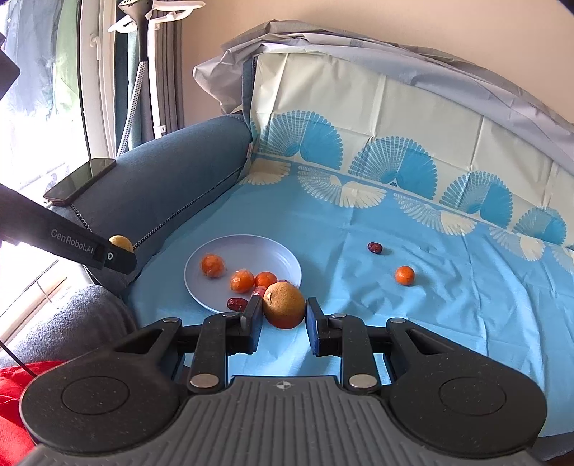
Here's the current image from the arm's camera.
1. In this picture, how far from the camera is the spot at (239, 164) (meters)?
About 0.762 meters
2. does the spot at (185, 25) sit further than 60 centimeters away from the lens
Yes
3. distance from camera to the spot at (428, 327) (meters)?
About 0.382 meters
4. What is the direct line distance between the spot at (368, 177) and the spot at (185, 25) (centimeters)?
About 101.7 centimeters
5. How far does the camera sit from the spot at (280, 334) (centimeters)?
About 37.2 centimeters
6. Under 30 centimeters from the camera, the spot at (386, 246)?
No
